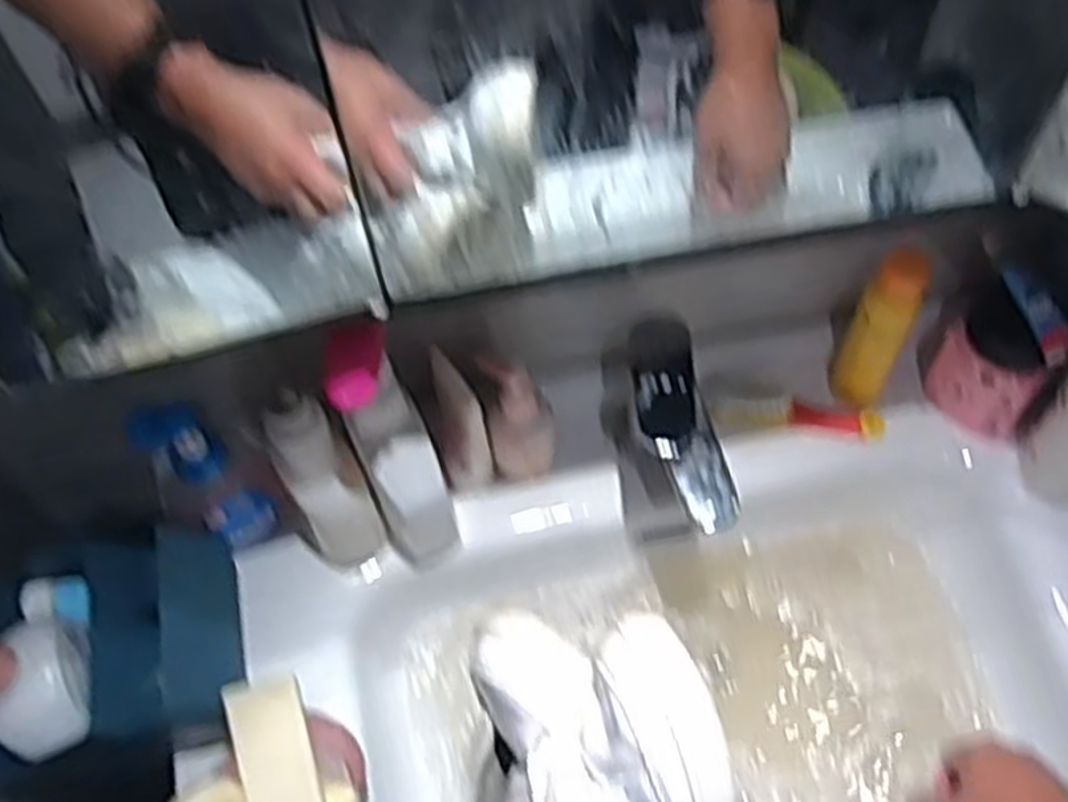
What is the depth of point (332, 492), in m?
0.751
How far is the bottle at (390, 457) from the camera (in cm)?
74.3
